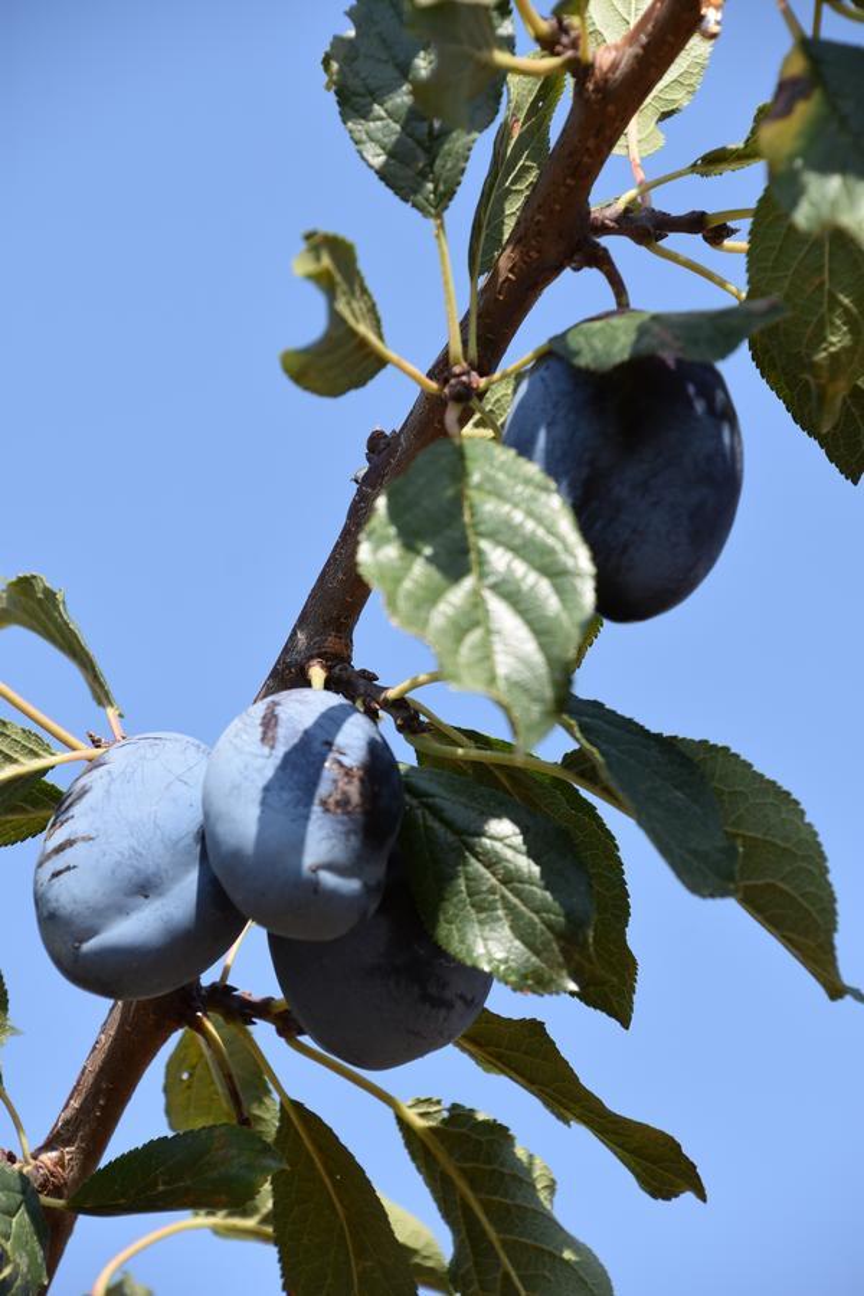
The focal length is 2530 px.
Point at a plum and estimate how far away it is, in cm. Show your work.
Location: (637, 470)
Opposite edges: (553, 354), (689, 594)
Span in pixels = √((689 - 553)² + (594 - 354)²) = 276 px
Actual span ≈ 4.3 cm
Distance = focal length · actual span / span in pixels = 2530 · 4.3 / 276 = 39.4 cm
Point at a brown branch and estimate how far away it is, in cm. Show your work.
Location: (655, 225)
Opposite edges: (591, 221), (735, 229)
Span in pixels = √((735 - 591)² + (229 - 221)²) = 144 px
Actual span ≈ 2.5 cm
Distance = focal length · actual span / span in pixels = 2530 · 2.5 / 144 = 43.9 cm
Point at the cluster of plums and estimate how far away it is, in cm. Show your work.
Location: (264, 866)
Opposite edges: (61, 801), (488, 978)
Span in pixels = √((488 - 61)² + (978 - 801)²) = 462 px
Actual span ≈ 7.5 cm
Distance = focal length · actual span / span in pixels = 2530 · 7.5 / 462 = 41.1 cm
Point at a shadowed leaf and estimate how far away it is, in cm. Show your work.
Location: (578, 1102)
Opposite edges: (477, 1021), (704, 1200)
Span in pixels = √((704 - 477)² + (1200 - 1021)²) = 289 px
Actual span ≈ 5.5 cm
Distance = focal length · actual span / span in pixels = 2530 · 5.5 / 289 = 48.1 cm
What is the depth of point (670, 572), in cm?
39.6
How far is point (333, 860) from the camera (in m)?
0.39
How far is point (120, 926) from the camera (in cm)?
40.7
